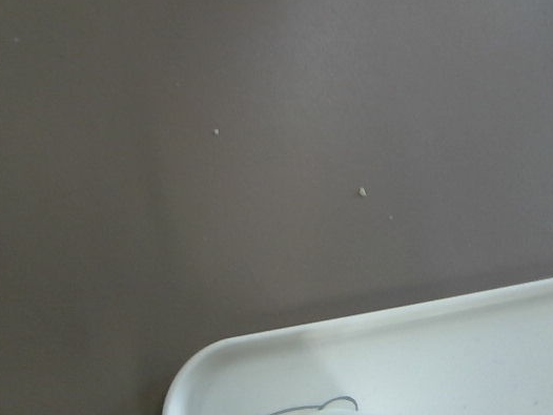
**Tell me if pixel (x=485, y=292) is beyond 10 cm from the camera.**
yes

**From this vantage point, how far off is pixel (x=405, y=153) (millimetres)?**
about 263 mm

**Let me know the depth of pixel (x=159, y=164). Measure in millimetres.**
about 236 mm

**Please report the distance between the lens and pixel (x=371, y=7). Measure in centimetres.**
about 27.8 cm

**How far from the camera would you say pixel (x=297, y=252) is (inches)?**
about 9.5 in

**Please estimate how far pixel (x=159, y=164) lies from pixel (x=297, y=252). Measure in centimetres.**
about 8.0 cm

